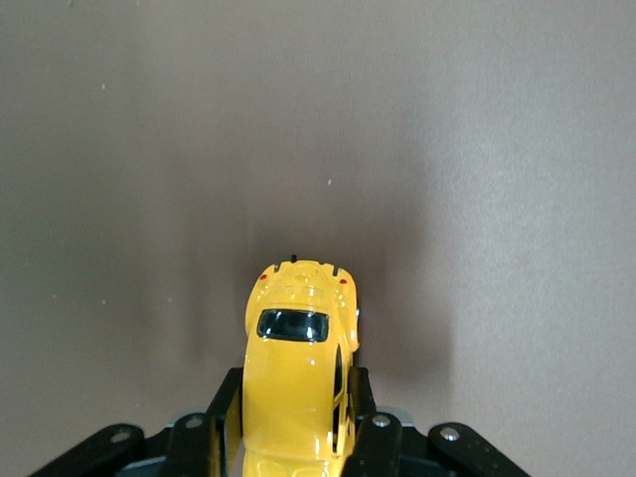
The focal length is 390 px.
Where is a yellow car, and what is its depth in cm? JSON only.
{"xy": [301, 315], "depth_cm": 13.5}
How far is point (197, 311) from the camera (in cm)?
17.7
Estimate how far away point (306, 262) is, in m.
0.150
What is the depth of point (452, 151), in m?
0.150
